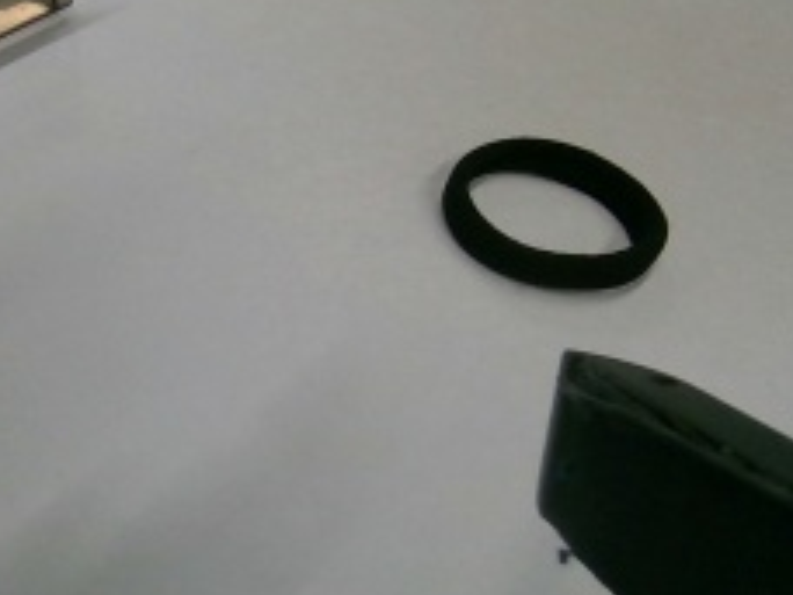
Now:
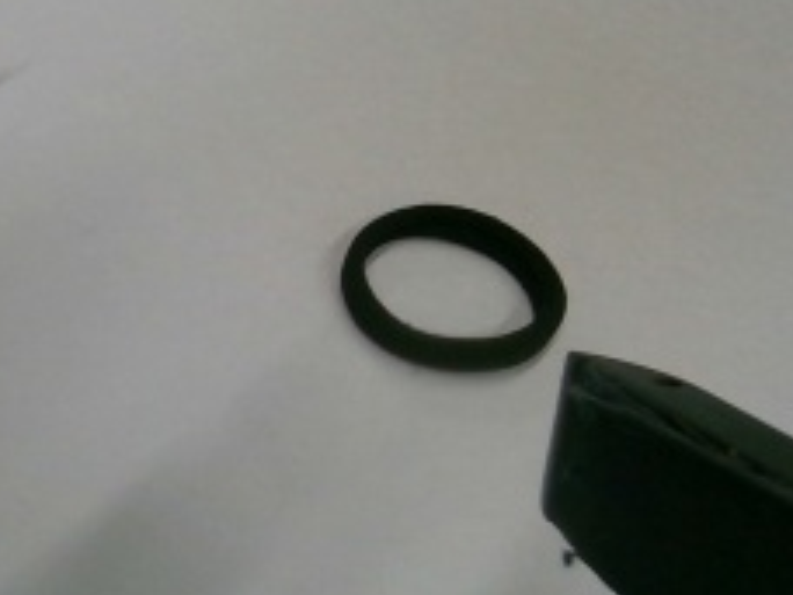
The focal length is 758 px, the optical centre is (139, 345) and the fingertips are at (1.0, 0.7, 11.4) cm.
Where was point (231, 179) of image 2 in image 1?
[328, 111]
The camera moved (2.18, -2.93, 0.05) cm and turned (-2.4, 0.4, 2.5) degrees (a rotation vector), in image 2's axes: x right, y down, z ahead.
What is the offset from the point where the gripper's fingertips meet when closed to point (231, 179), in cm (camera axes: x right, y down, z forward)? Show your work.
Same point in image 1: (328, 111)
Lens distortion: small
With the camera's turn undone = (328, 111) rotated by (2.4, -0.4, -2.5) degrees = (314, 68)
Shift in y = 68 - 179 = -111 px
Pixels from centre = 68 - 345 = -277 px
Depth = (focal length × move down - pixels from centre × move ahead) / shift = (758 × (-2.93) - (-277) × 0.05) / (-111) = (-2220.94 - (-13.85)) / (-111) = -2207.09 / (-111) = 19.9 cm
Right of the camera = (x - centre x) × depth / focal length = (231 - 139) × 19.9 / 758 = 2.4 cm
Down from the camera = (y - centre y) × depth / focal length = (179 - 345) × 19.9 / 758 = -4.4 cm
Offset = (right, down, depth) - fingertips = (2.4, -4.4, 19.9) - (1.0, 0.7, 11.4) = (1.4, -5.1, 8.5) cm
Between the fingers? no
